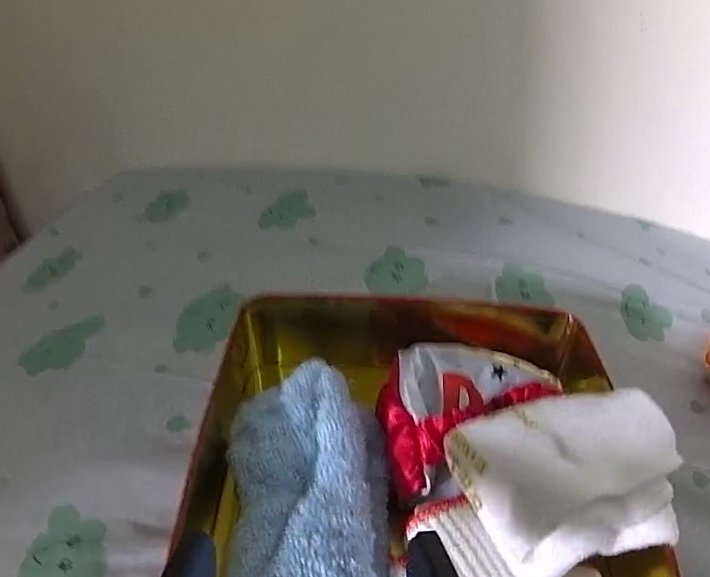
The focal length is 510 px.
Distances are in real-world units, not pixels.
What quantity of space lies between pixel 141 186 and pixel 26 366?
283 millimetres

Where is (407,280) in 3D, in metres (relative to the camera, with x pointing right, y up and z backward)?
(0.037, 0.006, -0.362)

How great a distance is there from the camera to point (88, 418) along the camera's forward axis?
24.9 centimetres

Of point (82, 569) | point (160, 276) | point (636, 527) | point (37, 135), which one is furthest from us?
point (37, 135)

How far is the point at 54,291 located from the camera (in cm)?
36.0

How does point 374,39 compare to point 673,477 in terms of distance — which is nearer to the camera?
point 673,477

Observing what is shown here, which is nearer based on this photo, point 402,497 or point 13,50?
point 402,497

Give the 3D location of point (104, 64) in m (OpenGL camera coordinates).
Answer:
(-0.272, 0.274, -0.502)

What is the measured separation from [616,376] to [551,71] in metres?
0.275

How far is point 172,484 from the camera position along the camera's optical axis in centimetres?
21.5

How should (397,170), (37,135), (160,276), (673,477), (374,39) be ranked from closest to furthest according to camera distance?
(673,477), (160,276), (374,39), (397,170), (37,135)

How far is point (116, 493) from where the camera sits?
0.683 feet

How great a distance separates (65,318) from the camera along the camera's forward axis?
0.328 meters

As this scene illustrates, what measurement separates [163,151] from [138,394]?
0.378 m

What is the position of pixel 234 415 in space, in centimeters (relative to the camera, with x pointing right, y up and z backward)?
(-5.2, -5.4, -21.2)

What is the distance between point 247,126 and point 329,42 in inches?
5.06

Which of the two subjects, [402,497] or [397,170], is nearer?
[402,497]

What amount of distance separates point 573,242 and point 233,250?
281 millimetres

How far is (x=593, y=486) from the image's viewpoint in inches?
5.60

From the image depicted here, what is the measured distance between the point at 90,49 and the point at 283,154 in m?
0.267

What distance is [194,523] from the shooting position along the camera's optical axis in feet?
0.518

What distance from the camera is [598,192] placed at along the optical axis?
17.83 inches

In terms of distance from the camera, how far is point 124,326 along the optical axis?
31.9 cm
